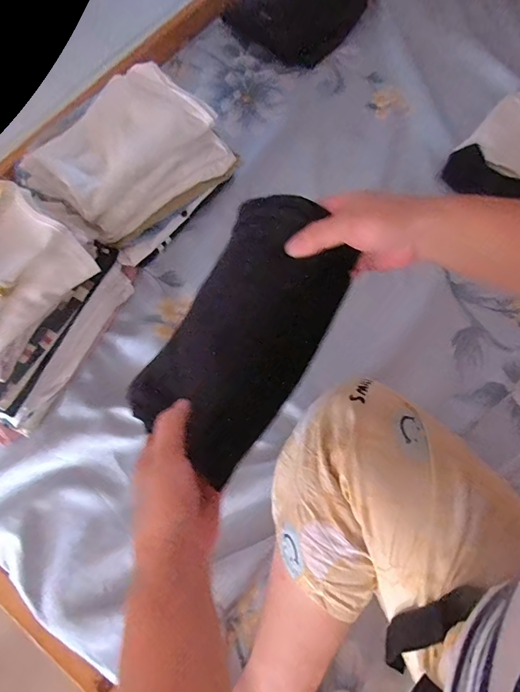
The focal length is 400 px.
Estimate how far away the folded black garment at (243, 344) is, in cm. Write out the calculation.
Edge pixels: (328, 213), (185, 445)
True size ≈ 23.5 cm
Apparent size = √((328 - 185)² + (445 - 213)²) = 273 px
Depth = focal length × true size / apparent size = 400 × 23.5 / 273 = 34.4 cm
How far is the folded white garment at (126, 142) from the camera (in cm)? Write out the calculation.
Edge pixels: (76, 213), (202, 101)
True size ≈ 25.2 cm
Apparent size = √((202 - 76)² + (213 - 101)²) = 169 px
Depth = focal length × true size / apparent size = 400 × 25.2 / 169 = 59.6 cm
